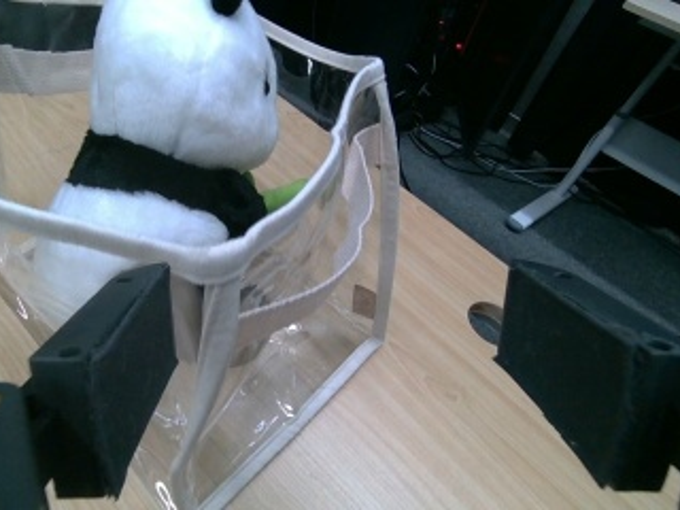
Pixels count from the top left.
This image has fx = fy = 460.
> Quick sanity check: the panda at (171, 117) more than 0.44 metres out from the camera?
no
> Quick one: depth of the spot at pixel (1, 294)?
~0.312 metres
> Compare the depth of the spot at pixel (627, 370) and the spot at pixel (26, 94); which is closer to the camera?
the spot at pixel (627, 370)
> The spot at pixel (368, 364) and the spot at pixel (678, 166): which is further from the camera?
the spot at pixel (678, 166)
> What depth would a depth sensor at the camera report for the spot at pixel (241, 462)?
~0.282 metres
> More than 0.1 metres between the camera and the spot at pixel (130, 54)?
yes
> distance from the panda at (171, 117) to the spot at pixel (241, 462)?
~0.207 metres
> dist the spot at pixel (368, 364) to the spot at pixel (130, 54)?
~0.264 metres
